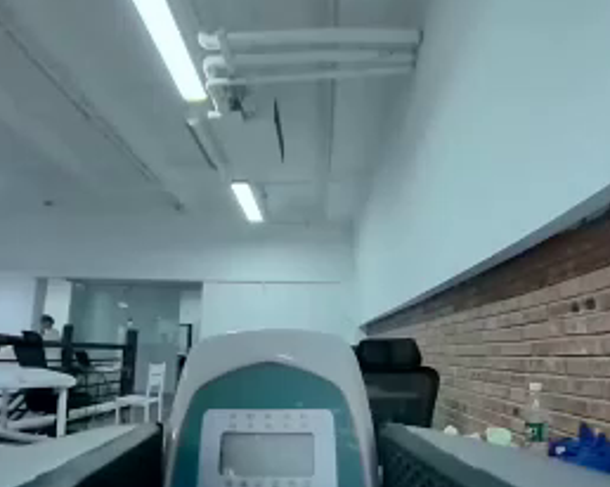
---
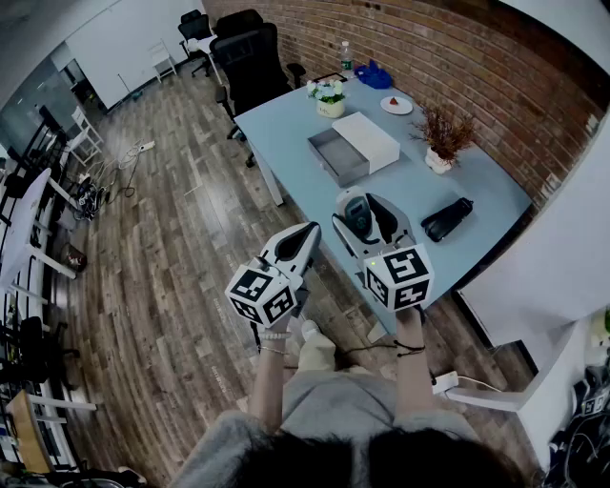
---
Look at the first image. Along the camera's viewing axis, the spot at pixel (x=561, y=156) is 0.84 metres out.
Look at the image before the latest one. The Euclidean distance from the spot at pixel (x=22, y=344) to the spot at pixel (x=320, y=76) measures 3.64 metres.
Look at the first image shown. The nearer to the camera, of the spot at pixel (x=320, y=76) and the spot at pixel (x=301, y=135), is the spot at pixel (x=320, y=76).
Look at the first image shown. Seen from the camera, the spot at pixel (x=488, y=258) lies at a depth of 1.31 metres.
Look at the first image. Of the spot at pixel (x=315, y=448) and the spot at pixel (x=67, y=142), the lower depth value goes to the spot at pixel (x=315, y=448).
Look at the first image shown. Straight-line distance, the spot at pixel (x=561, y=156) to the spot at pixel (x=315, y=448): 1.05 metres.
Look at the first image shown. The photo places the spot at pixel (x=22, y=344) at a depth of 2.87 metres.
